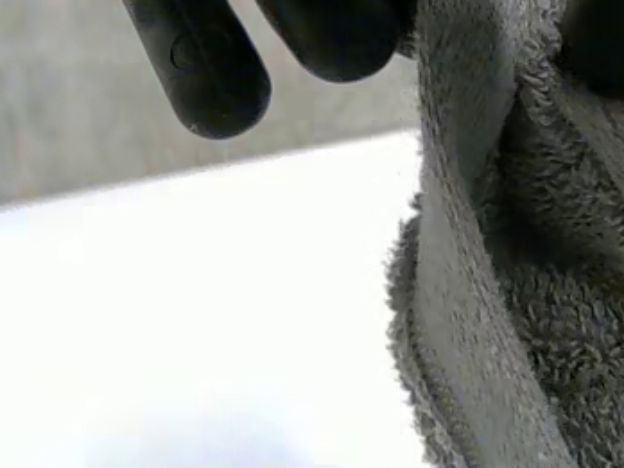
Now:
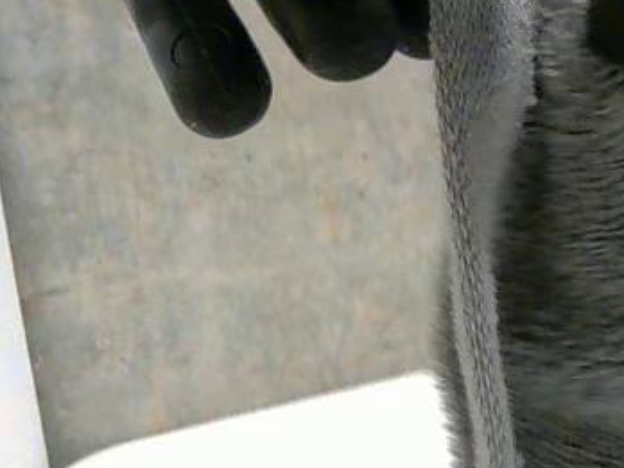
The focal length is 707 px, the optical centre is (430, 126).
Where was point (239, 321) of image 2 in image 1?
[106, 97]
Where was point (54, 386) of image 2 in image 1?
out of view
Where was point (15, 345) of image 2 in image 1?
out of view
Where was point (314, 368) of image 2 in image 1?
[187, 143]
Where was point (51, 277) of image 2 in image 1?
out of view
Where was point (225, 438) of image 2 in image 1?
[95, 206]
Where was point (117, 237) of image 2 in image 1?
out of view
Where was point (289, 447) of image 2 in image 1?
[155, 216]
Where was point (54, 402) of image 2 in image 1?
out of view
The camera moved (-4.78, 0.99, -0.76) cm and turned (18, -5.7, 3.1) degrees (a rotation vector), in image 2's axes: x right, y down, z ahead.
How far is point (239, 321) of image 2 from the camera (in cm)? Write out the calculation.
Match in image 1: (106, 97)
Lens distortion: small
Without the rotation = (106, 97) rotated by (-18, 5.7, -3.1) degrees = (182, 337)
Parallax in x = 182 - 239 = -57 px
Pixels from centre = 182 - 430 = -248 px
Depth = (focal length * move right - pixels from centre * move ahead) / parallax = (707 * (-4.78) - (-248) * (-0.76)) / (-57) = (-3379.46 - 188.48) / (-57) = -3567.94 / (-57) = 62.6 cm
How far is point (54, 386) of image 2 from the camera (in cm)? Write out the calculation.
Match in image 1: out of view, so can't triangulate
Depth ≈ 58.0 cm
